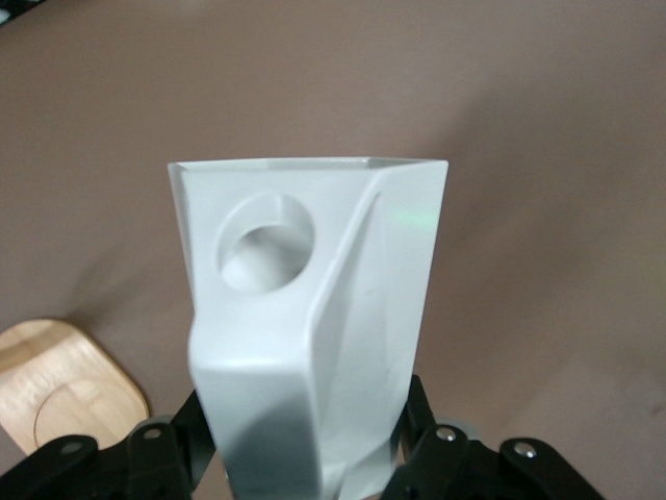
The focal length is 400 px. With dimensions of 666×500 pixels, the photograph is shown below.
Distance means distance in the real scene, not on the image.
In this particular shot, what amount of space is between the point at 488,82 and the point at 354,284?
639mm

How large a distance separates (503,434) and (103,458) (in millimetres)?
647

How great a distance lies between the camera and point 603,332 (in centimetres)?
66.1

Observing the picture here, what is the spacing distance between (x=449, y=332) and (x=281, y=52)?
0.472m

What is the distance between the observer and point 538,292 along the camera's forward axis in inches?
25.11

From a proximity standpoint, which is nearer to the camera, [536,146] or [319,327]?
[319,327]

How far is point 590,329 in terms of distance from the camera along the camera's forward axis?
656 mm

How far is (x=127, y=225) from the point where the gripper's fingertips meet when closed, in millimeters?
450

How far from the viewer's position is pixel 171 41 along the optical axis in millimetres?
531

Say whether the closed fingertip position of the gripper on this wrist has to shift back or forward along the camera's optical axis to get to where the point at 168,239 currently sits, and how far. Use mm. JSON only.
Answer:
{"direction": "forward", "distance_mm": 363}

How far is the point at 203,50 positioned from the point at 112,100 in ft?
0.444

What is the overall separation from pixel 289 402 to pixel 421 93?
0.602m

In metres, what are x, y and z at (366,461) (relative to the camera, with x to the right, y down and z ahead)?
(0.010, 0.067, 0.130)

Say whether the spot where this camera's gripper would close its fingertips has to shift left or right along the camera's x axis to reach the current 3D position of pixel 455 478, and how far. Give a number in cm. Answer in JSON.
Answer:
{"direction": "right", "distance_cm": 3.8}

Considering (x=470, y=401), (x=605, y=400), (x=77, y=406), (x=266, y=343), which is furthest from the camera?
(x=605, y=400)

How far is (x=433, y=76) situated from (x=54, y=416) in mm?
688

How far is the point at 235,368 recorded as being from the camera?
0.264ft

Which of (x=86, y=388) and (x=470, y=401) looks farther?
(x=470, y=401)

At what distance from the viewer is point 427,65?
606 millimetres

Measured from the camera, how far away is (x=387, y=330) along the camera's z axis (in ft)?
0.385

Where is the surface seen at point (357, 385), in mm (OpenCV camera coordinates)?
(6, 37, 112)

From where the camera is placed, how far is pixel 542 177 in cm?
64.2

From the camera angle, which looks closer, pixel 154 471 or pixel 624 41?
pixel 154 471

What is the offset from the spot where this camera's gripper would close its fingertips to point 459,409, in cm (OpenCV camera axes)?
(19.7, 17.3, 44.3)

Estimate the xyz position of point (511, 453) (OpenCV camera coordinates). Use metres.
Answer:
(0.045, 0.051, 0.103)

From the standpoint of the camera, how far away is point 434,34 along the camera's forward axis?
0.609 meters

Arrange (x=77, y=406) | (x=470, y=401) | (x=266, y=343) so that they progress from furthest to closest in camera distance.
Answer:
(x=470, y=401), (x=77, y=406), (x=266, y=343)
